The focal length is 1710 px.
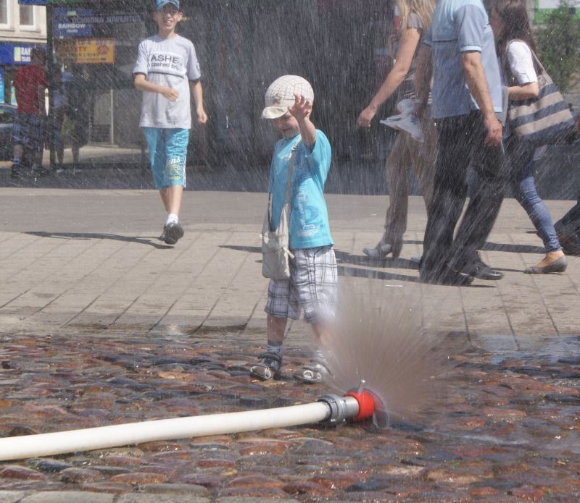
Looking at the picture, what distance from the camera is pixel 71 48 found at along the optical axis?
26659mm

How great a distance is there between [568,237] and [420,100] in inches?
85.9

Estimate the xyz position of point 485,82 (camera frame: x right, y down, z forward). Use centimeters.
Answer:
(126, -110, 1104)

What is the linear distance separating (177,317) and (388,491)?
15.9 feet

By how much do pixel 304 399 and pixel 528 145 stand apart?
5468 mm

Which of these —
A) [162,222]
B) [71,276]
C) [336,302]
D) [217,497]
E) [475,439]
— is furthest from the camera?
[162,222]

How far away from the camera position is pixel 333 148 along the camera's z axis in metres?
33.1

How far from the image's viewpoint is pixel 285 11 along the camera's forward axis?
1223 inches

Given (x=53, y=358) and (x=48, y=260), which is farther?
(x=48, y=260)

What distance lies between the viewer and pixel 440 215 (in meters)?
11.3

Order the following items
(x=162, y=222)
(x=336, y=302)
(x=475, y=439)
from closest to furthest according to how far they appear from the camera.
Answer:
(x=475, y=439) < (x=336, y=302) < (x=162, y=222)

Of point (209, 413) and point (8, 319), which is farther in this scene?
point (8, 319)

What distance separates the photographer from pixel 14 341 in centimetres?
891

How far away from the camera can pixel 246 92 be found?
30530 millimetres

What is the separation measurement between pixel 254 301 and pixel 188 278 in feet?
4.05

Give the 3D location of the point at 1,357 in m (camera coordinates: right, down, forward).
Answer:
(-1.40, 0.51, 8.30)

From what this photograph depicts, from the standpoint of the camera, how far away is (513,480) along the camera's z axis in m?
5.46

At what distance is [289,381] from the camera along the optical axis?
25.1ft

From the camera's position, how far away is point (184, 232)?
49.9 ft

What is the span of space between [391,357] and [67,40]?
2065 cm

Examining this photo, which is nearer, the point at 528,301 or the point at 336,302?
the point at 336,302

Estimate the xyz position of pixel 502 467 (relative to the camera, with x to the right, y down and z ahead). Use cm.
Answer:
(71, 72, 569)

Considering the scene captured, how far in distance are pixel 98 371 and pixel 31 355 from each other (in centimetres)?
65
